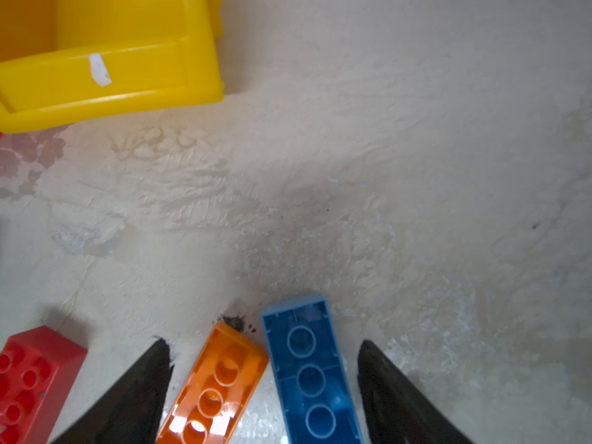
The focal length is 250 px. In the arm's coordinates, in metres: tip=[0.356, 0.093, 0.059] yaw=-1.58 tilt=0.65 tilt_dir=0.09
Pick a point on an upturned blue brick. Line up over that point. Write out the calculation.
Upturned blue brick: pixel (312, 373)
Going straight down, the gripper lands at: (269, 342)
Gap right in the picture: about 0.021 m
Gap up in the picture: about -0.014 m
Picture right, in the arm's axes = (cos(yaw), sin(yaw)) = (cos(-1.58), sin(-1.58)) = (-0.009, -1.000)
Picture up, in the arm's axes = (-sin(yaw), cos(yaw)) = (1.000, -0.009)
Move = gap right * picture right + gap up * picture up = 0.021 * (-0.009, -1.000) + (-0.014) * (1.000, -0.009) = (-0.014, -0.021) m
Goal = tip + move = (0.356, 0.093) + (-0.014, -0.021) = (0.342, 0.072) m
Length of the move = sqrt((-0.014)^2 + (-0.021)^2) = 0.025 m
Lined up before moving (within 0.02 m)? 0.025 >= 0.02, so no
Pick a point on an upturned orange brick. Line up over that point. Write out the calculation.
Upturned orange brick: pixel (216, 384)
Going straight down, the gripper lands at: (269, 342)
Gap right in the picture: about -0.028 m
Gap up in the picture: about -0.022 m
Picture right, in the arm's axes = (cos(yaw), sin(yaw)) = (cos(-1.58), sin(-1.58)) = (-0.009, -1.000)
Picture up, in the arm's axes = (-sin(yaw), cos(yaw)) = (1.000, -0.009)
Move = gap right * picture right + gap up * picture up = -0.028 * (-0.009, -1.000) + (-0.022) * (1.000, -0.009) = (-0.022, 0.028) m
Goal = tip + move = (0.356, 0.093) + (-0.022, 0.028) = (0.334, 0.121) m
Length of the move = sqrt((-0.022)^2 + 0.028^2) = 0.036 m
Lined up before moving (within 0.02 m)? 0.036 >= 0.02, so no
